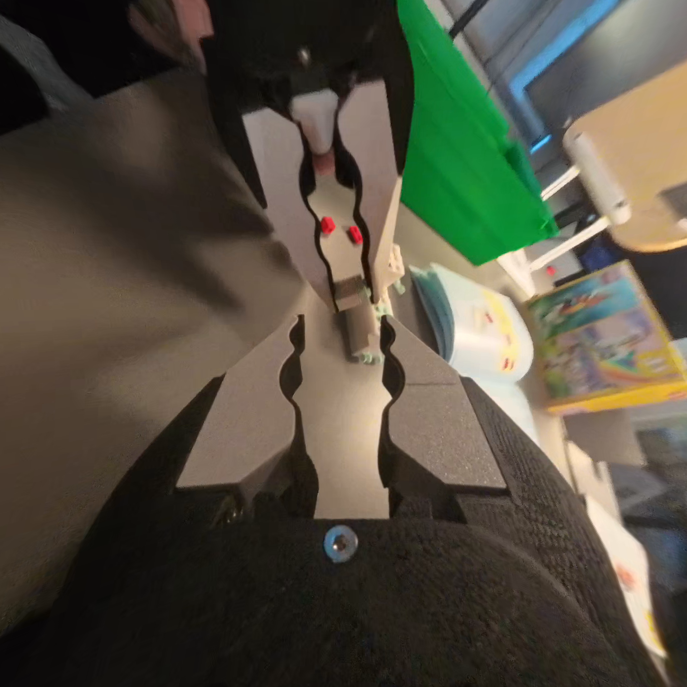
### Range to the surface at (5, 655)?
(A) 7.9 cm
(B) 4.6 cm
A

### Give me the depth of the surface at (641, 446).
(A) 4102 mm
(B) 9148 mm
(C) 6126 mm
A

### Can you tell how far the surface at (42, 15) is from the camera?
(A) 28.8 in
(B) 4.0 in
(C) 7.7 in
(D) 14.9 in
C

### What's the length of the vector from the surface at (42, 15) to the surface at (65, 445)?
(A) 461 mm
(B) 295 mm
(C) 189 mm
B

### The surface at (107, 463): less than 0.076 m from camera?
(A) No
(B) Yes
A

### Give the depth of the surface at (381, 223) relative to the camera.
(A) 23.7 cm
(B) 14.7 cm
B

